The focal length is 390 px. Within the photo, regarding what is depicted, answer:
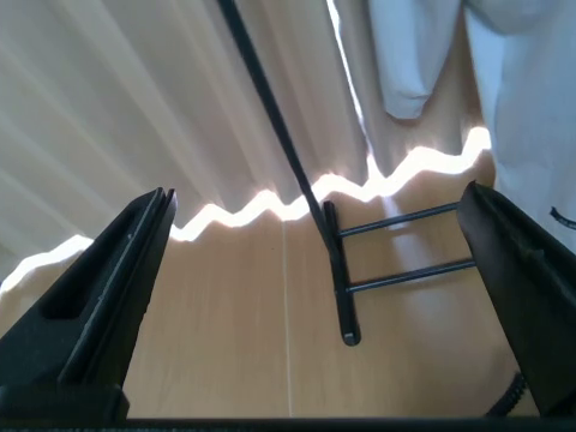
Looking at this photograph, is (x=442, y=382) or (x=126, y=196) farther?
(x=126, y=196)

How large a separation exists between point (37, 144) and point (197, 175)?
40.4cm

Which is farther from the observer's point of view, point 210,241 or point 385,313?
point 210,241

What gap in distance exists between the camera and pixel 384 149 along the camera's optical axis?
3.341 feet

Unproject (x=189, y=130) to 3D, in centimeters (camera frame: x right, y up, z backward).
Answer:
(-24.8, 21.4, -98.0)

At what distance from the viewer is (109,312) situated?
10.6 centimetres

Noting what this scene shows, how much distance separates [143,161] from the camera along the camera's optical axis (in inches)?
41.99

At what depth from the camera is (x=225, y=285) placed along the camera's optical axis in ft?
3.555

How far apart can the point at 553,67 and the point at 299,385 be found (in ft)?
2.393

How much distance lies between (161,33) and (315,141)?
0.455 metres

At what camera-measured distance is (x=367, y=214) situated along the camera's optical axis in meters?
1.065

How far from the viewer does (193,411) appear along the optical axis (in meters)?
0.901

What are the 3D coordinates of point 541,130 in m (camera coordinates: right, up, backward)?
(0.334, 0.113, -0.517)

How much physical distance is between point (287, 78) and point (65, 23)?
47.3 centimetres

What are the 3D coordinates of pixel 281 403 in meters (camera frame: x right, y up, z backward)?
(-0.015, -0.402, -0.841)

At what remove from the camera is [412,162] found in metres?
1.086

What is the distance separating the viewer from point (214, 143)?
3.391ft

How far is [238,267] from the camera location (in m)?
1.105

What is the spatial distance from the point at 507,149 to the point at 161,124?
2.519 ft

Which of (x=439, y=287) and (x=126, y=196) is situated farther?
(x=126, y=196)

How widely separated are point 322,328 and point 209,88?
0.621 m
